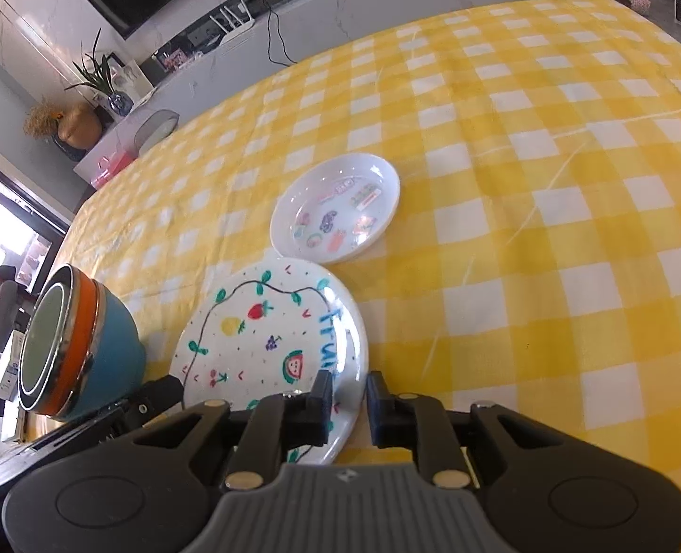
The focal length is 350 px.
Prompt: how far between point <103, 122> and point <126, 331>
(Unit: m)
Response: 2.501 m

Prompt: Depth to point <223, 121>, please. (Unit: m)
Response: 0.453 m

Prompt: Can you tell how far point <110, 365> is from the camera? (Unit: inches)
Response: 8.4 in

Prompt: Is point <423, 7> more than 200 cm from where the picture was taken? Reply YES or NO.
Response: NO

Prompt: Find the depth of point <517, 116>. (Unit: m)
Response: 0.223 m

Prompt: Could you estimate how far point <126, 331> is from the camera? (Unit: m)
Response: 0.241 m

